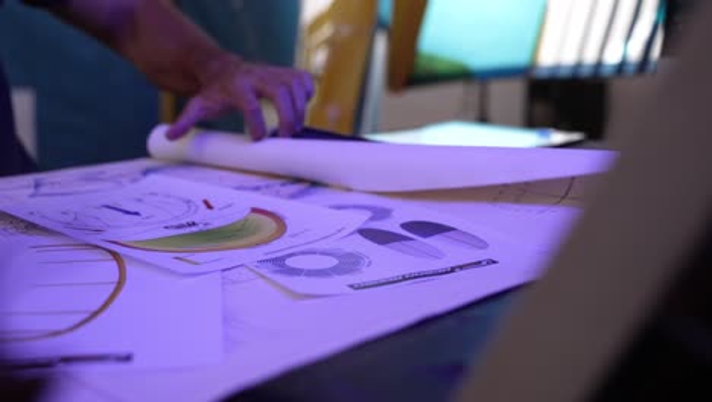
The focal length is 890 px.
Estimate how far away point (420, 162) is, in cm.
104.3
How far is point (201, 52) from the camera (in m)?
1.52
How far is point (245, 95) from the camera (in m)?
1.34
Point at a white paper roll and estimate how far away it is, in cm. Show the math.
Location: (381, 162)
Edge pixels: (152, 153), (609, 166)
Apparent span = √((609 - 152)² + (166 - 153)²) = 457 px
Physical span ≈ 55.0 cm
Depth = focal length · physical span / apparent span = 890 · 55.0 / 457 = 107.1 cm
